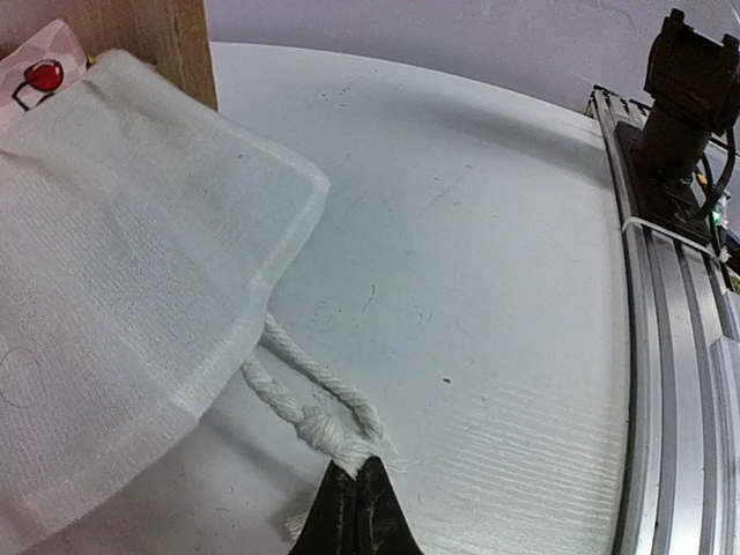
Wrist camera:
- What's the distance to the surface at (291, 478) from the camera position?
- 13.9 centimeters
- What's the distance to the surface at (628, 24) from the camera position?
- 34.5 centimeters
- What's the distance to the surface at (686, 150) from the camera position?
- 24.4 centimeters
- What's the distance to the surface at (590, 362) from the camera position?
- 17.9 centimeters
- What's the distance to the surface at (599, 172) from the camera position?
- 31.3 centimeters
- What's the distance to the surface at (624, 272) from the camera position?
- 22.7 centimeters
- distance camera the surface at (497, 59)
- 45.0 centimeters
